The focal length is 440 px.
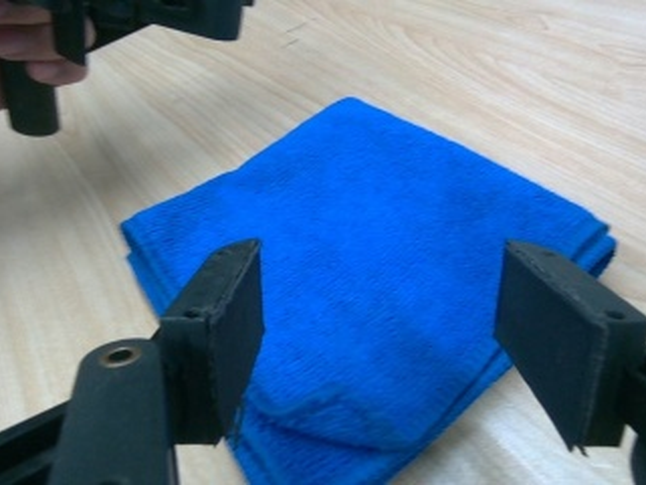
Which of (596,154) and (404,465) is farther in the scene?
(596,154)

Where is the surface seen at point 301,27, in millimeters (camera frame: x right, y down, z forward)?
(-17, -179, 365)

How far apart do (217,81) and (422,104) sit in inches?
6.33

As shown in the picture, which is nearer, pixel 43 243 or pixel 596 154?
pixel 596 154

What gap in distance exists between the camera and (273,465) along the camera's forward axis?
12.7cm

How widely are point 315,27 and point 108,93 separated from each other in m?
0.17

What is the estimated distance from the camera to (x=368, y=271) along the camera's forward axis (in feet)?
0.55

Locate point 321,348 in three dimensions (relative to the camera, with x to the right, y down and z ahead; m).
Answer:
(0.000, 0.036, 0.150)

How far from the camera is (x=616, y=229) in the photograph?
0.17 metres

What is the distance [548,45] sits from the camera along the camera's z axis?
273 mm

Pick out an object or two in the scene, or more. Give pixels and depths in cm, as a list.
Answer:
- cloth [370,263]: 16.9 cm

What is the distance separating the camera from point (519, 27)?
0.967 feet

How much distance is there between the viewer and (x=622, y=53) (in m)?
0.25

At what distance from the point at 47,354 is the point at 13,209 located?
0.13 meters

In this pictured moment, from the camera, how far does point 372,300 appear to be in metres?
0.16

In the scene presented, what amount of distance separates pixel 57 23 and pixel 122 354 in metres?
0.20

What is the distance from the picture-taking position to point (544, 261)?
0.282ft

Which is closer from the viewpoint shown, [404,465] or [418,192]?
[404,465]
